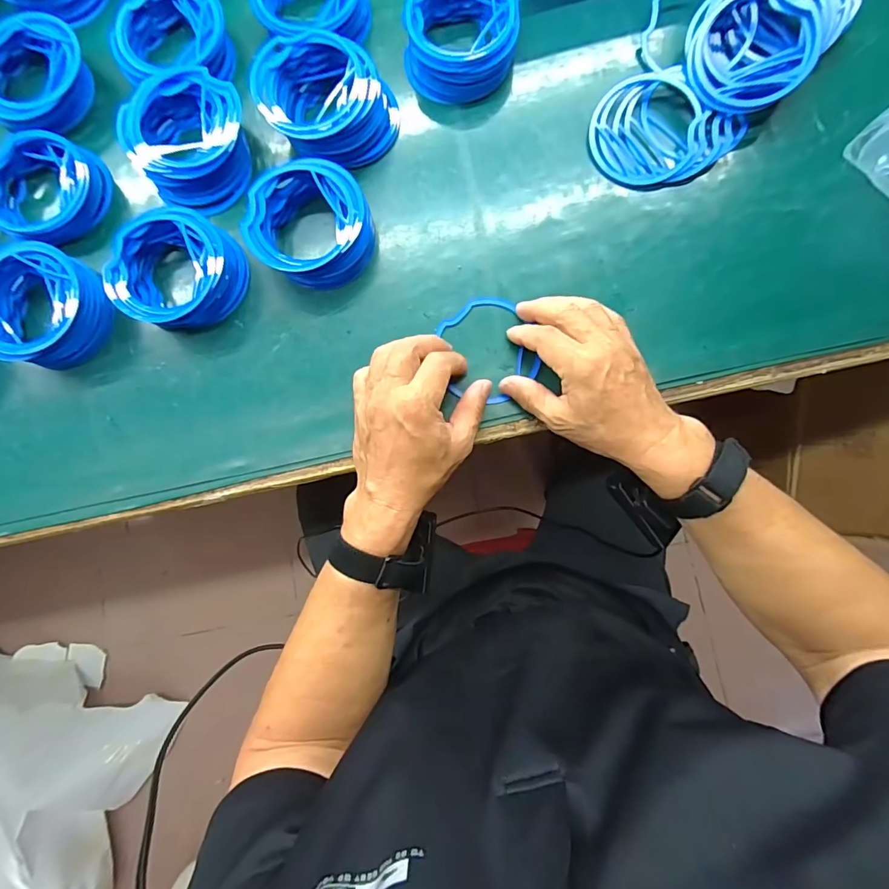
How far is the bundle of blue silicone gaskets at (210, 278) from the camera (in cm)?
38.1
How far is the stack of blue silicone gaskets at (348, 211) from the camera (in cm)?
38.1
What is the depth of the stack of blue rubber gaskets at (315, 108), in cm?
39.0
